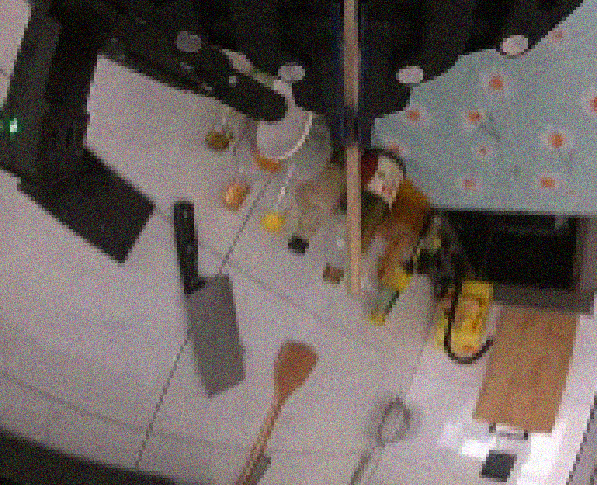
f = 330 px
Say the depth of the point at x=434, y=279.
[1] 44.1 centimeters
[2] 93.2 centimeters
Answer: 2
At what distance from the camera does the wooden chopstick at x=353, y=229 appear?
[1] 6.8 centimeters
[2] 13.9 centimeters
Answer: 2
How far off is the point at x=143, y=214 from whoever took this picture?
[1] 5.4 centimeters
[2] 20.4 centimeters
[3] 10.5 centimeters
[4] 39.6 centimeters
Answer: 4
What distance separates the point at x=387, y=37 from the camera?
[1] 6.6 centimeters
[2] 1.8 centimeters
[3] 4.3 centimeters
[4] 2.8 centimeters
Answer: 1
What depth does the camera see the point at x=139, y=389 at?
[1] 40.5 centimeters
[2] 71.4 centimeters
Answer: 1
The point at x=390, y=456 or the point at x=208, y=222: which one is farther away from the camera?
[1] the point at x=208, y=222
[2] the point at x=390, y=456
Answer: 2
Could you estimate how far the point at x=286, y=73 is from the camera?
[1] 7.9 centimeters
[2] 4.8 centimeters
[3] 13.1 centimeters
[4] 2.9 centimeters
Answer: 1
